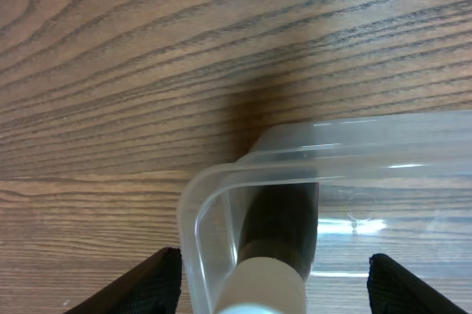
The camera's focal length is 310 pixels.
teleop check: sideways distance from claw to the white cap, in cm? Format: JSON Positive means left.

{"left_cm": 0.2}

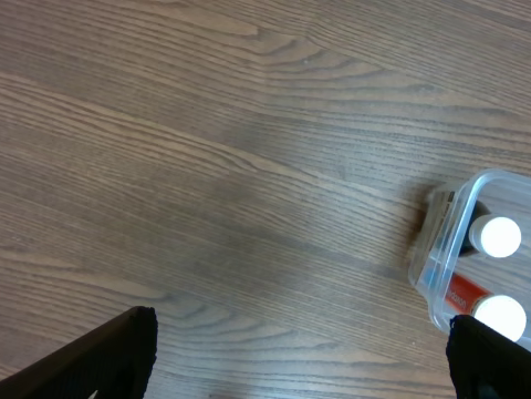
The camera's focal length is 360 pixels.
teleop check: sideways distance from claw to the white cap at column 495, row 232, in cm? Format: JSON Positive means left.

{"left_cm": -13.9}

